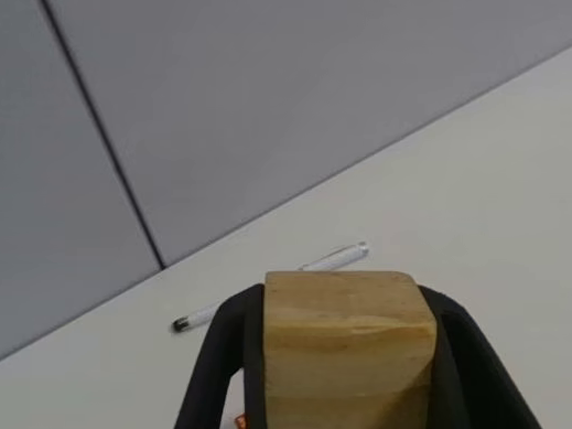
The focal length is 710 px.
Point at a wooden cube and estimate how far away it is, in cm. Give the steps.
Position in the image: (313, 342)
Edge pixels: (265, 369), (430, 369)
Size in pixels = 430 - 265 = 165 px
True size ≈ 2.5 cm
Distance = focal length · true size / size in pixels = 710 · 2.5 / 165 = 10.8 cm
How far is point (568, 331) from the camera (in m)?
0.44
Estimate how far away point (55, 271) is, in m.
0.44
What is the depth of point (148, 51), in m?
0.35
